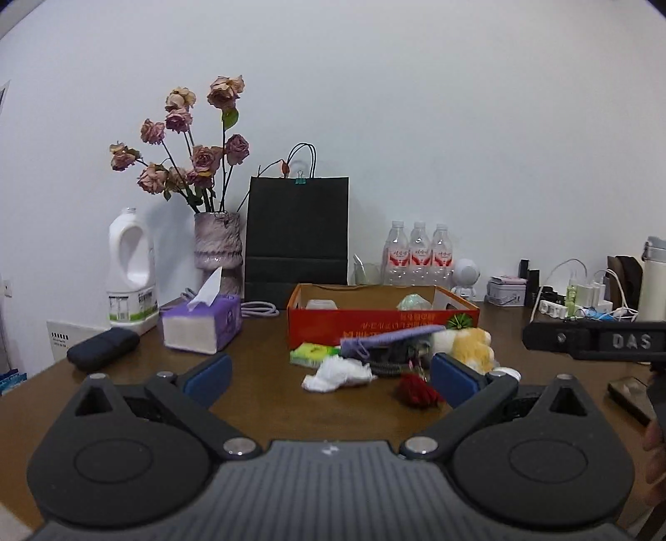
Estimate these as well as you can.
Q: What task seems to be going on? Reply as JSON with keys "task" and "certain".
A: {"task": "possibly handling or tidying items on a table", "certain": false}
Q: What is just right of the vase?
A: A black paper bag
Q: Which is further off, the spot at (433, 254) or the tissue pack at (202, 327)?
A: The spot at (433, 254).
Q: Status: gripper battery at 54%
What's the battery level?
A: The gripper battery is at 54%.
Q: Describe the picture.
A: A black gripper faces a brown table cluttered with household items, including a vase of dried-looking flowers, a black paper bag, water bottles and a red box, against a pale wall.
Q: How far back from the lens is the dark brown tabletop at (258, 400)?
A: 336 millimeters.
